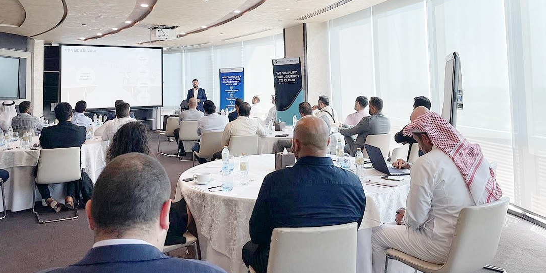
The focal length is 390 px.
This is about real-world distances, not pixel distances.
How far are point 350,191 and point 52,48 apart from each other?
531 inches

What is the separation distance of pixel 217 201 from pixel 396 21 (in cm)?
602

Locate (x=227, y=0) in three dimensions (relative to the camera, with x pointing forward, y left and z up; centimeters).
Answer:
(754, 87, 261)

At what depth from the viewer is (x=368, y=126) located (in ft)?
18.2

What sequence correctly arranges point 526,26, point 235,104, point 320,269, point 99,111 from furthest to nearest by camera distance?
point 99,111, point 235,104, point 526,26, point 320,269

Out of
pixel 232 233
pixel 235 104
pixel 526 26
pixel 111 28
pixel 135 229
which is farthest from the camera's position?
pixel 111 28

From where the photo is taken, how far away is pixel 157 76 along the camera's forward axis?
13.2 meters

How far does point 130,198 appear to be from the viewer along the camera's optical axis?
3.34 ft

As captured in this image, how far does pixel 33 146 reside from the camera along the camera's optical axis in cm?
522

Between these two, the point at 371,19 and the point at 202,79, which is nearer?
the point at 371,19

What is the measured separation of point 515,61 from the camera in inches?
184

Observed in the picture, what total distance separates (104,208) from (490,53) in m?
5.53

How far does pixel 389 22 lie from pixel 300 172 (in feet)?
21.1

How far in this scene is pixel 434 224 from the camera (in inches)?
92.2

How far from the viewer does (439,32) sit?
624 centimetres

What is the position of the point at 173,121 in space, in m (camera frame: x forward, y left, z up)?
(9.52, 2.42, 0.36)

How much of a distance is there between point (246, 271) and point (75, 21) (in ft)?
28.5

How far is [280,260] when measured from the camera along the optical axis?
182 cm

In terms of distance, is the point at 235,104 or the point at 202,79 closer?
the point at 235,104

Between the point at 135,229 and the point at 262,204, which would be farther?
the point at 262,204

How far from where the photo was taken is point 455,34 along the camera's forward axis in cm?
584

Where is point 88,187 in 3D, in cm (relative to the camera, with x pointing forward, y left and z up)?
(519, 245, -68)

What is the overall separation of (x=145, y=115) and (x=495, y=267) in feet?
45.2
